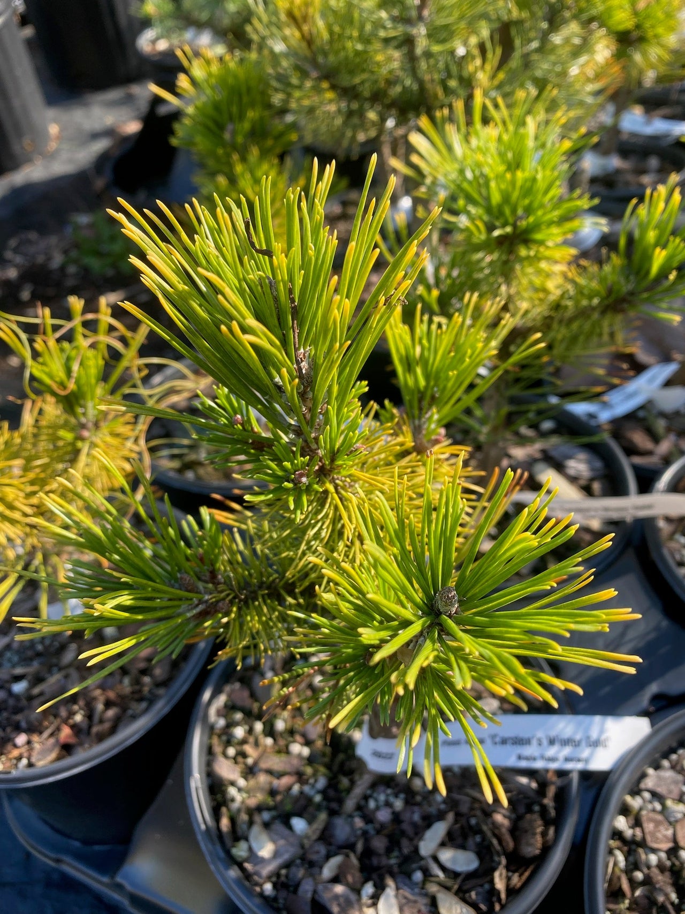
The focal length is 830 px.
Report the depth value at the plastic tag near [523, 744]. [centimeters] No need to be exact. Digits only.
29

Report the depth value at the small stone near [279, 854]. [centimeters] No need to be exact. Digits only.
29

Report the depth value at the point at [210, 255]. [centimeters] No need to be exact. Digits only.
19

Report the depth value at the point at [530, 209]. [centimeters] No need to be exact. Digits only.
26

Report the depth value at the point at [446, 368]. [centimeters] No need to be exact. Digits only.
24

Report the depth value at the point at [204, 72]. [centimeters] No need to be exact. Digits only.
36

